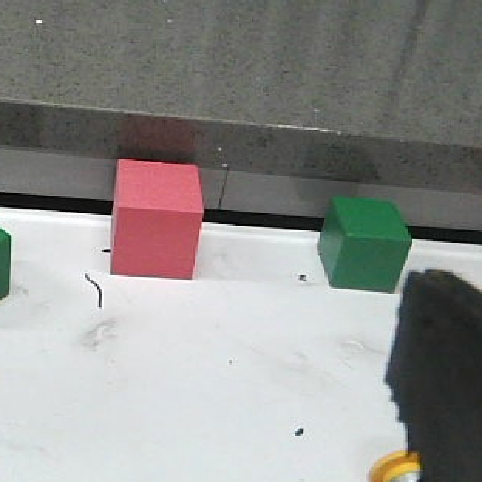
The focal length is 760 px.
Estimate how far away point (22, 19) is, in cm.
67.9
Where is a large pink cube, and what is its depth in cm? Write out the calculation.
Position in the image: (158, 212)
Edge pixels: (152, 275), (162, 163)
Apparent size = √((162 − 152)² + (275 − 163)²) = 112 px
True size ≈ 8.1 cm
Distance from the camera = focal length × true size ÷ apparent size = 760 × 8.1 ÷ 112 = 55.0 cm
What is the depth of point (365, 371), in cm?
49.2
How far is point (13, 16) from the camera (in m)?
0.68
